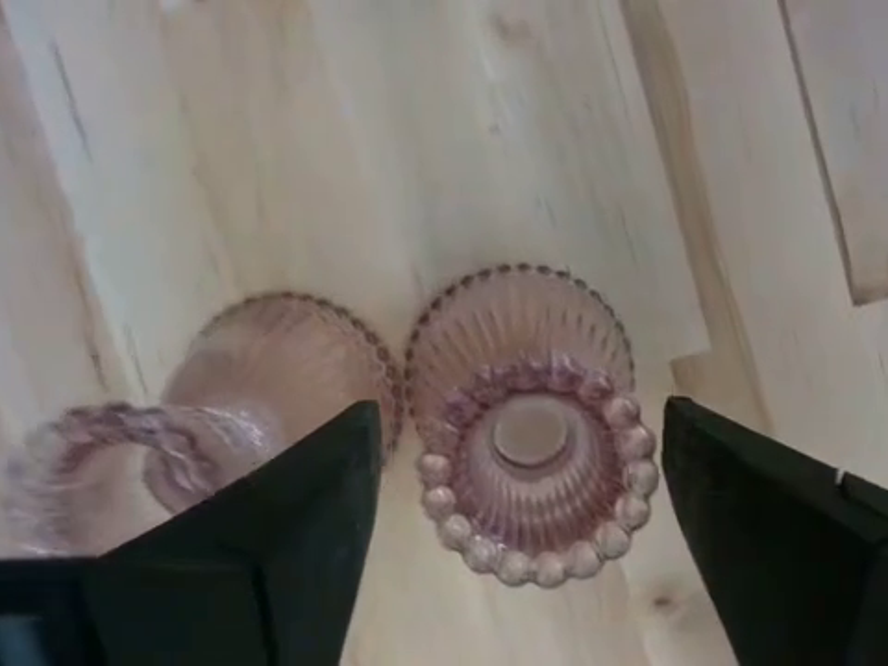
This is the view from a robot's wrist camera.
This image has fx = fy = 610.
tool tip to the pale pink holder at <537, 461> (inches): 0.2
